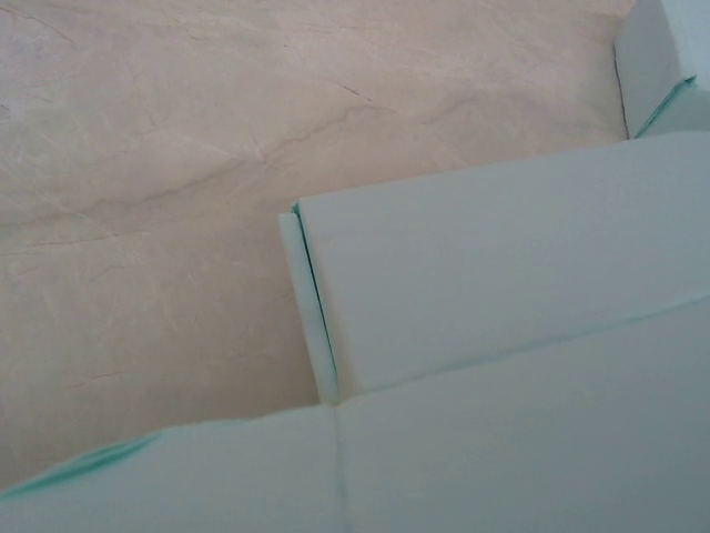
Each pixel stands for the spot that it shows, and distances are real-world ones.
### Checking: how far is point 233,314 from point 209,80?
13.2 centimetres.

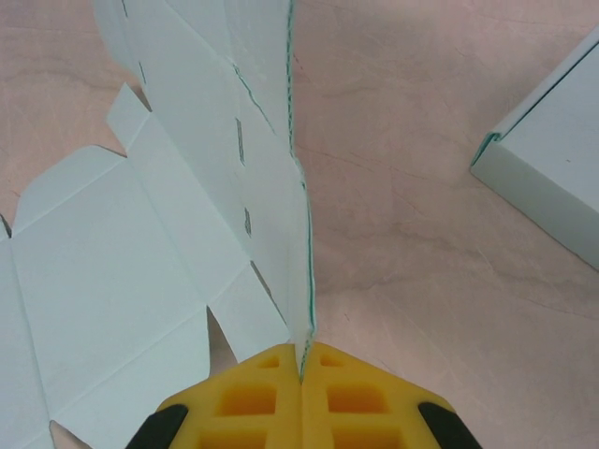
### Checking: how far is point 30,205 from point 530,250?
34.5 centimetres.

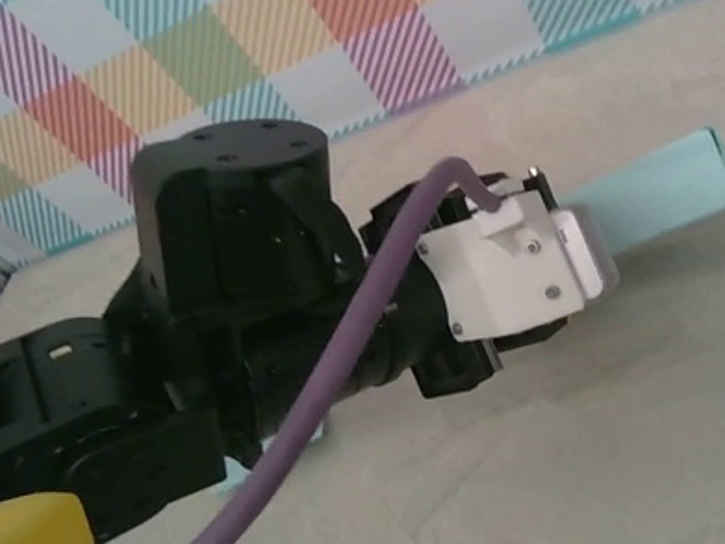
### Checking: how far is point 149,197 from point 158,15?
50.5 centimetres.

